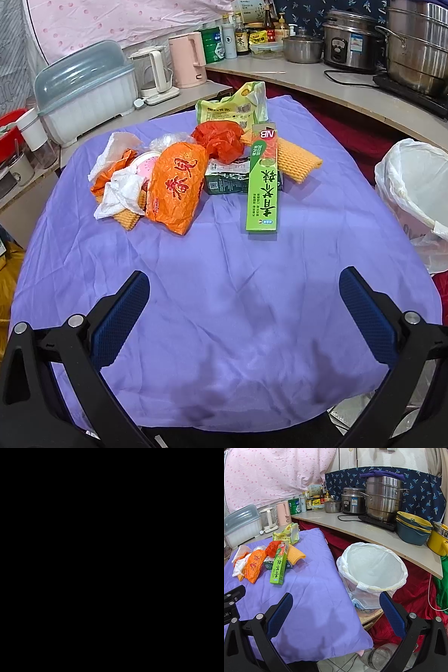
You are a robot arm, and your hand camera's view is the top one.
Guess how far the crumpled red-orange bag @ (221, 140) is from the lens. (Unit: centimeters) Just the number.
33.5
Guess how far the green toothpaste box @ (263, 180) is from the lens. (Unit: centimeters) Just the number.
30.9
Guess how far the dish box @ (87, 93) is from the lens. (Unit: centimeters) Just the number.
59.4
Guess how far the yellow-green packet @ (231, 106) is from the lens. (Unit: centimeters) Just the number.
46.8
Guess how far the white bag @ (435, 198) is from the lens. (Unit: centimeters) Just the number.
42.2
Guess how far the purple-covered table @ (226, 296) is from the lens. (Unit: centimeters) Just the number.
25.4
